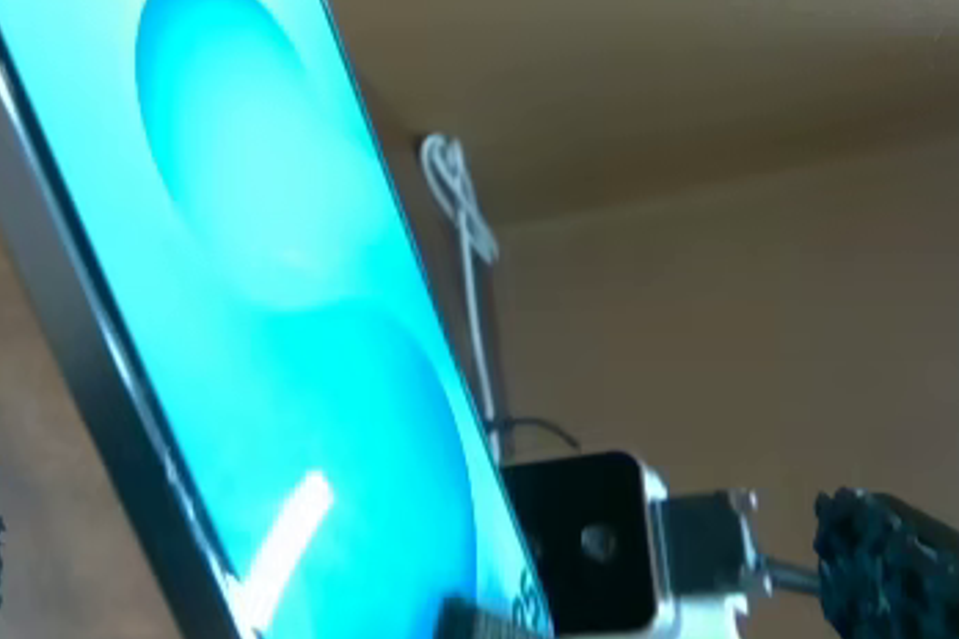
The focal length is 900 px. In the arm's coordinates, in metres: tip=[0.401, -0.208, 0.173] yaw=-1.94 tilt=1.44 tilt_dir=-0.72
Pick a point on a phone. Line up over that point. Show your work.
Phone: pixel (263, 241)
Spot straight below the gripper: (313, 546)
Offset right in the image ≈ -0.019 m
Offset up in the image ≈ 0.029 m
Image right, in the arm's axes = (cos(yaw), sin(yaw)) = (cos(-1.94), sin(-1.94)) = (-0.361, -0.933)
Image up, in the arm's axes = (-sin(yaw), cos(yaw)) = (0.933, -0.361)
Move = offset right × image right + offset up × image up = -0.019 × (-0.361, -0.933) + 0.029 × (0.933, -0.361) = (0.034, 0.007) m
Goal = tip + move = (0.401, -0.208) + (0.034, 0.007) = (0.435, -0.201) m
Length of the move = √(0.034² + 0.007²) = 0.035 m
Already lined up (within 0.02 m)? 0.035 ≥ 0.02, so no
